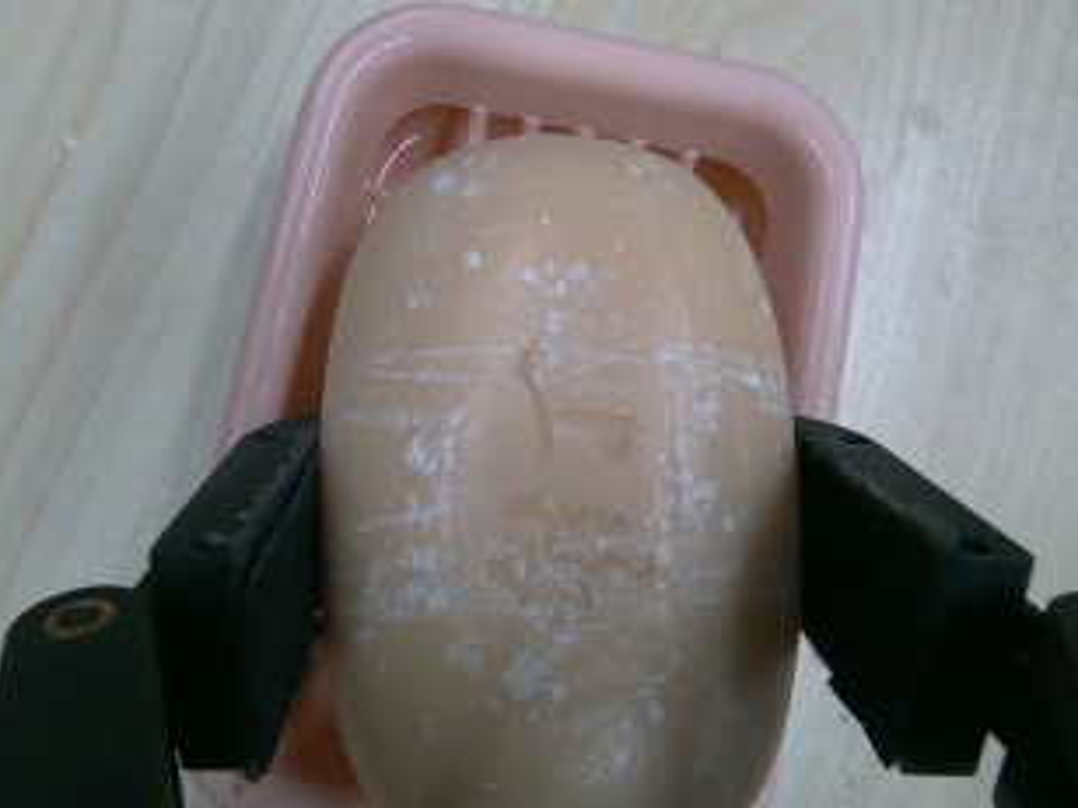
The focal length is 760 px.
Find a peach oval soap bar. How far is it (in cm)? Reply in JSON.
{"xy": [558, 470], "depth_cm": 7.4}
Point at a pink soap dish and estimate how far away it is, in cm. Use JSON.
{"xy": [449, 78], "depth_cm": 12.0}
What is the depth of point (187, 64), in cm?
14.7
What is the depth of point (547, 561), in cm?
7.3
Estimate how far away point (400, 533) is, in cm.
7.5
